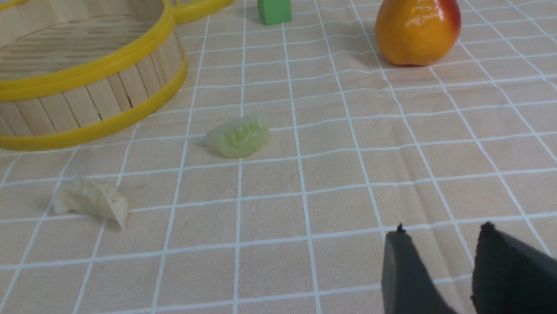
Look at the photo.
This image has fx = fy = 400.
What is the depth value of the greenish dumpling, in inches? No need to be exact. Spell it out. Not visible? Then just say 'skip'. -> thirteen inches
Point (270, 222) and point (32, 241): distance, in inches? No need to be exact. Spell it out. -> seven inches
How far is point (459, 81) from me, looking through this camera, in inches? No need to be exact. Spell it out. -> fifteen inches
